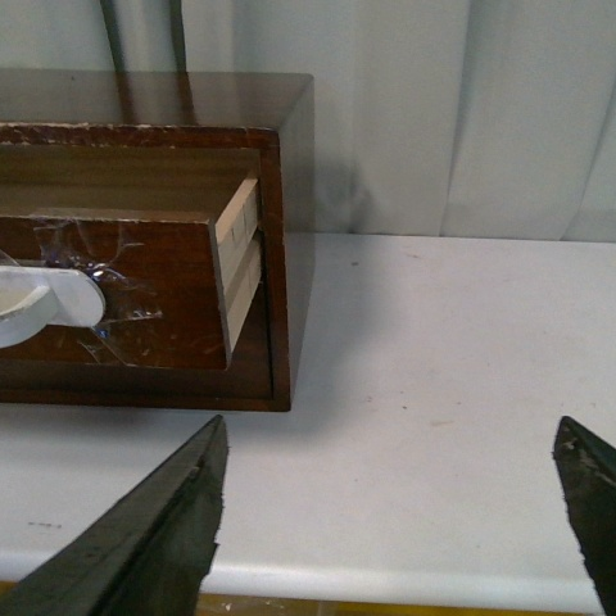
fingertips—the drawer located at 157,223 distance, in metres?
0.149 metres
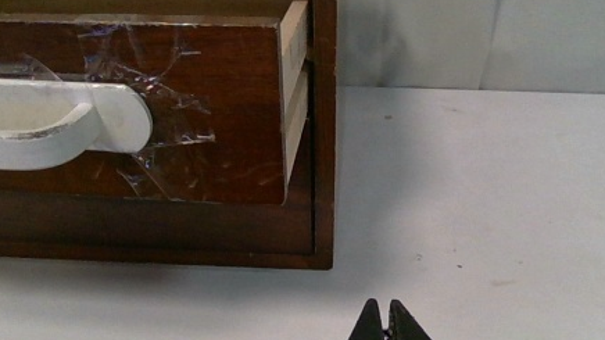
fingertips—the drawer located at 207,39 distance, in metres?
0.136 metres
